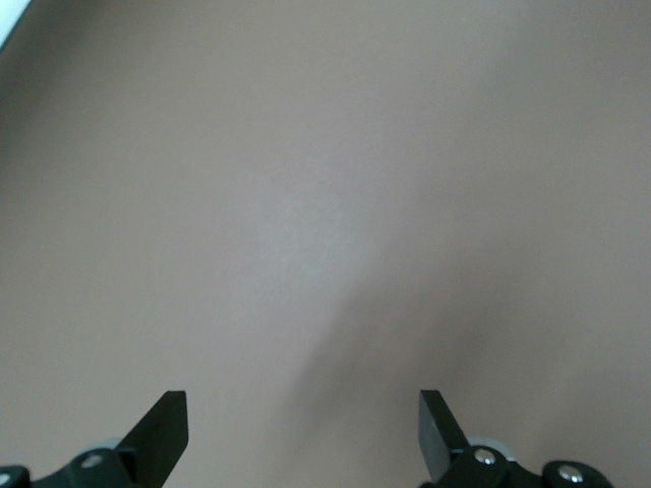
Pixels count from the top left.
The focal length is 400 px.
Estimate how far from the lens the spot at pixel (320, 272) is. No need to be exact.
14 in.
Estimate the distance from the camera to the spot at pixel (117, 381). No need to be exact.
14 in.
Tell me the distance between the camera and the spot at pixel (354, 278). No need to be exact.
14 in.
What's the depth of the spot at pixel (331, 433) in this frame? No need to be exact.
13 in.
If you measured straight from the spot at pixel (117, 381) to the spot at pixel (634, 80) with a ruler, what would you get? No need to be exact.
21 in.
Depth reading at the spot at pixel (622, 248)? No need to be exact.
13 in.
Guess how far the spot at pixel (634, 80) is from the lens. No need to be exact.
13 in.
